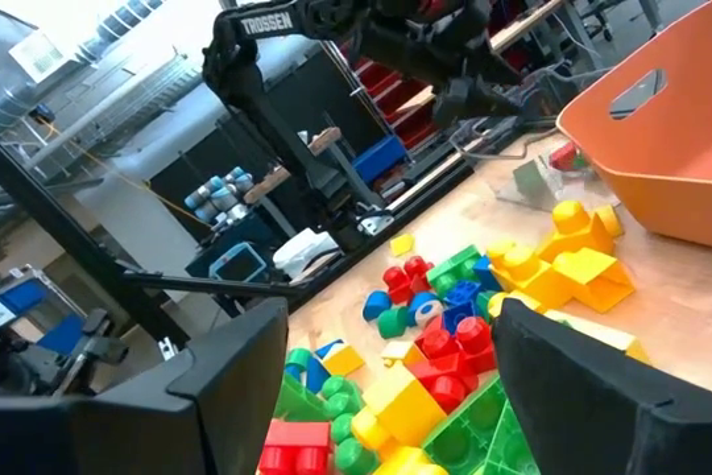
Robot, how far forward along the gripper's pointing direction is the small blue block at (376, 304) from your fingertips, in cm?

38.8

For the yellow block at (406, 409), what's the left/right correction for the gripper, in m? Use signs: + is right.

0.025

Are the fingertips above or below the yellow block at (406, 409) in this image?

Above.

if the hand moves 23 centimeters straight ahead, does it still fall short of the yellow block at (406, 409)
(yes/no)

No.

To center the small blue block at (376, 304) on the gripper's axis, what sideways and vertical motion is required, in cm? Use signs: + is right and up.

[1.6, -21.4]

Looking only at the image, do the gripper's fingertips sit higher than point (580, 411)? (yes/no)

Yes.

